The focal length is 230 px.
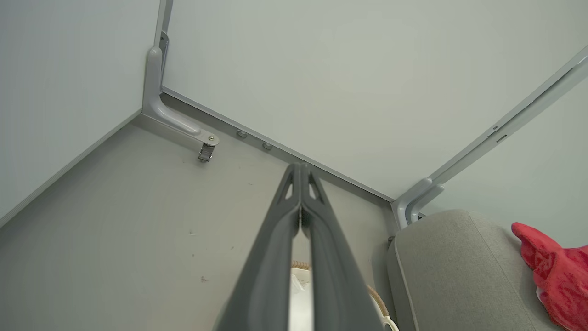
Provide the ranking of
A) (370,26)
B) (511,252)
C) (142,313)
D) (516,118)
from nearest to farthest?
(142,313)
(511,252)
(370,26)
(516,118)

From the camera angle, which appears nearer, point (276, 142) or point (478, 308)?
point (478, 308)

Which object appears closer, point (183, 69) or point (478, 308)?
point (478, 308)

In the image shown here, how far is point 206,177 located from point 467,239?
662mm

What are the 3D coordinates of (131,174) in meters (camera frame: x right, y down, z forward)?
(-0.374, -0.003, 0.508)

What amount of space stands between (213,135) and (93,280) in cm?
43.2

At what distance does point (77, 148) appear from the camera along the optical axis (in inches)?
16.29

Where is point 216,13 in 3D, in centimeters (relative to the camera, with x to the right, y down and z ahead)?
(-20.8, -43.1, 58.3)

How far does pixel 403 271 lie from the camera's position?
0.601 metres

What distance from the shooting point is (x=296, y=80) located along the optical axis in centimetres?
67.7

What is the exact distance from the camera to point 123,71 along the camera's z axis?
45.8cm

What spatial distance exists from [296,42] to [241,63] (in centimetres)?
17.3

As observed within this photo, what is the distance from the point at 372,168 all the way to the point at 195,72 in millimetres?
689

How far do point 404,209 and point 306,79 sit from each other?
0.622 metres

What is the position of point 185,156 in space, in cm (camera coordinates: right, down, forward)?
(-30.0, -5.2, 62.0)

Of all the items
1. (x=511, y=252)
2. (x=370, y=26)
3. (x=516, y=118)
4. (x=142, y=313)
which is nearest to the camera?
(x=142, y=313)

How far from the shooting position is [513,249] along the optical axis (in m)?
0.480

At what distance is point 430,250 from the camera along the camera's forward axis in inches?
21.91

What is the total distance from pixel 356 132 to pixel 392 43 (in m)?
0.275

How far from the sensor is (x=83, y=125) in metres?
0.406

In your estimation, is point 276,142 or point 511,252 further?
point 276,142

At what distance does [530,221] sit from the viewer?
920 mm

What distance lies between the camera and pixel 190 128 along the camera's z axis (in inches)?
25.15
